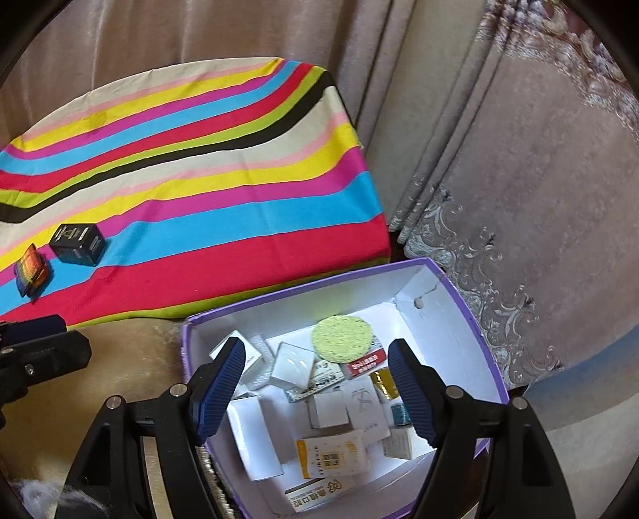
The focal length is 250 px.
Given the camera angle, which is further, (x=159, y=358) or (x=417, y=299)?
(x=417, y=299)

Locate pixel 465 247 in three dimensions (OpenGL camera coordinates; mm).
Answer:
(612, 117, -860)

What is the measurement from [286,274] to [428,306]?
20.8cm

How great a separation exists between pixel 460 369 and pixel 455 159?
76.3cm

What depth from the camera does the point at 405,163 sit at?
0.838 m

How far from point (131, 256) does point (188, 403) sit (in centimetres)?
24.4

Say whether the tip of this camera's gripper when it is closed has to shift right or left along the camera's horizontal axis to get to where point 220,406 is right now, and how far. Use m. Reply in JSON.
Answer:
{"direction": "left", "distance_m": 0.037}

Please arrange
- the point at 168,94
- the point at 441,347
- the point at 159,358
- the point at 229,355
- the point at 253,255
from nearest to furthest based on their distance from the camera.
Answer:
1. the point at 229,355
2. the point at 159,358
3. the point at 253,255
4. the point at 441,347
5. the point at 168,94

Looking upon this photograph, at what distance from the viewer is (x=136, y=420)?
0.056 m

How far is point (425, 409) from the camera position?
2.66 inches

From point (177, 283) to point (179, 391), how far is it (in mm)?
185

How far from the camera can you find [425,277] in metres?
0.314

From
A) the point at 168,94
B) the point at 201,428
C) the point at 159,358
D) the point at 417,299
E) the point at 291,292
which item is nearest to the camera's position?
the point at 201,428

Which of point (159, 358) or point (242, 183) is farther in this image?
point (242, 183)

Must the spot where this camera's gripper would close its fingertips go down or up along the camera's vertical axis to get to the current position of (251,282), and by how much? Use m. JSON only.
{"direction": "up", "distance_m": 0.030}

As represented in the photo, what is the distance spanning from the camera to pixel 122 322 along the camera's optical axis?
175 mm

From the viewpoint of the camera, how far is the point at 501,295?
71.0 cm

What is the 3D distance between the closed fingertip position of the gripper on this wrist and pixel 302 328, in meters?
0.209

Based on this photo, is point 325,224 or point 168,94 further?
point 168,94

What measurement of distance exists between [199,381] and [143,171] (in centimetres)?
41.7

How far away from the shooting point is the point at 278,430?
0.250 meters

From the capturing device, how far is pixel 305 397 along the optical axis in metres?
0.275

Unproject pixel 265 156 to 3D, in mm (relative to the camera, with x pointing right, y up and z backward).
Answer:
(-85, 209, -387)

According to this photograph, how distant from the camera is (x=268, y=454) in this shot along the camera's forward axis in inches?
7.30

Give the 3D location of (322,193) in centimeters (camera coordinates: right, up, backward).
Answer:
(1.2, 12.2, -34.9)

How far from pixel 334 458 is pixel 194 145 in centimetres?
54.6

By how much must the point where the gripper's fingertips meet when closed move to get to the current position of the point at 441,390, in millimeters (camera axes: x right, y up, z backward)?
(44, -4, 57)
